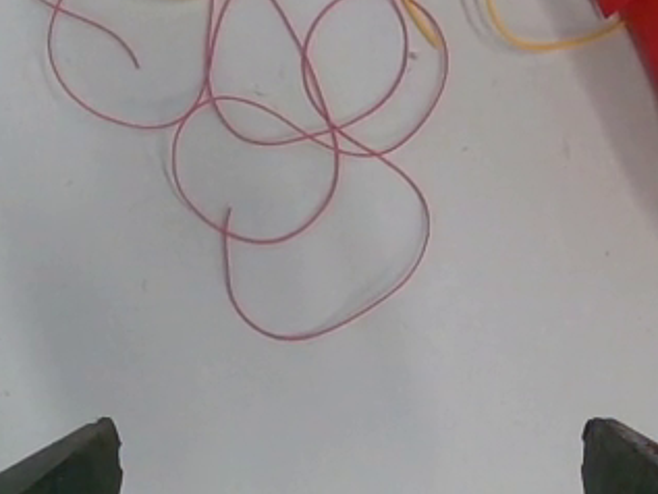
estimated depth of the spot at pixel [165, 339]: 34.9 cm.
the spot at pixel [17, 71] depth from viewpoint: 35.1 cm.
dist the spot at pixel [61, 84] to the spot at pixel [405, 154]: 14.9 cm.
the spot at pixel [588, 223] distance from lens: 37.2 cm.
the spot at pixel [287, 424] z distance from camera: 35.2 cm.
